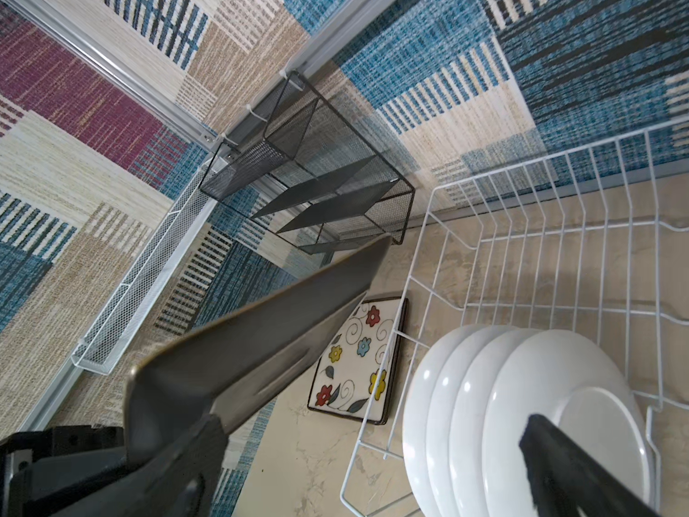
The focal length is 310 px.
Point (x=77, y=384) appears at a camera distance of 0.629 m.
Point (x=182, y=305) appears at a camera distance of 0.742 m.
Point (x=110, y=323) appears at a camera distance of 0.622 m.
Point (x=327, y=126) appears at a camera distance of 0.609 m.
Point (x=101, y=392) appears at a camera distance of 0.649 m.
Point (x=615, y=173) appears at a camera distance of 0.422 m.
